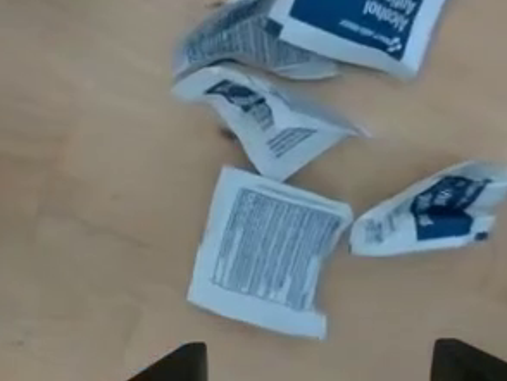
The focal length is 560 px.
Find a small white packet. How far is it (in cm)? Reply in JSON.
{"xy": [437, 218], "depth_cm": 17.8}
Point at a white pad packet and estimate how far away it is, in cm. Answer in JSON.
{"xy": [359, 2], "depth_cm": 15.6}
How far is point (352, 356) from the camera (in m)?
0.20
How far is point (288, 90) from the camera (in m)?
0.17
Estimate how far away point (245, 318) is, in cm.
19.0
